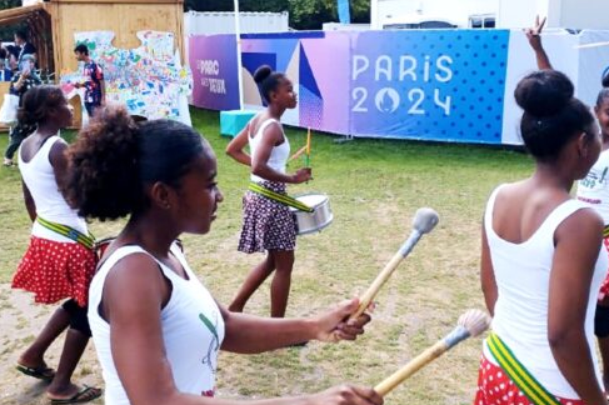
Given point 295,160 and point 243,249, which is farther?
point 295,160

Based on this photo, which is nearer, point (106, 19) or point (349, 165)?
point (349, 165)

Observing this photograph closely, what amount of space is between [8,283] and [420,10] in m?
14.9

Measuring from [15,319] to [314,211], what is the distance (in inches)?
100

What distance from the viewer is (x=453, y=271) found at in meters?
6.35

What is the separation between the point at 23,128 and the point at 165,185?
310 centimetres

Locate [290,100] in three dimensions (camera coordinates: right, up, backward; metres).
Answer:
(-0.10, 0.72, -4.84)

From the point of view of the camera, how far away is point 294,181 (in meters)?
4.74

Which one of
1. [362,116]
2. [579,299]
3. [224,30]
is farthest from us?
[224,30]

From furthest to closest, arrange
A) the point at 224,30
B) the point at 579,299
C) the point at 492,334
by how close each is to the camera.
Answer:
the point at 224,30, the point at 492,334, the point at 579,299

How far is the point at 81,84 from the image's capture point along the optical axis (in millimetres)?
13317

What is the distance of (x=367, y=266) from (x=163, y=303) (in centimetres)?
489

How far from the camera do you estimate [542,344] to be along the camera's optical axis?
7.37 feet

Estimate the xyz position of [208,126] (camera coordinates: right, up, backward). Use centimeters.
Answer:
(-221, 174, -1573)

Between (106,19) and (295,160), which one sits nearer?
(295,160)

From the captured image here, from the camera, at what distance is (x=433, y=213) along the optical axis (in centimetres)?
241

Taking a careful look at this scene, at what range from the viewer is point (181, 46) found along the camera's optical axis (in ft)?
48.3

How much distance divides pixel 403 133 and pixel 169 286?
11.2 metres

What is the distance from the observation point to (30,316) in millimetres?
5460

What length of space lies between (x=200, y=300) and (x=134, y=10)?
13478 millimetres

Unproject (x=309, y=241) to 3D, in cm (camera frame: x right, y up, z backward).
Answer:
(5, -41, -726)

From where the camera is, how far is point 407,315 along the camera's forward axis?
538cm

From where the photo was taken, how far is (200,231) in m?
1.86
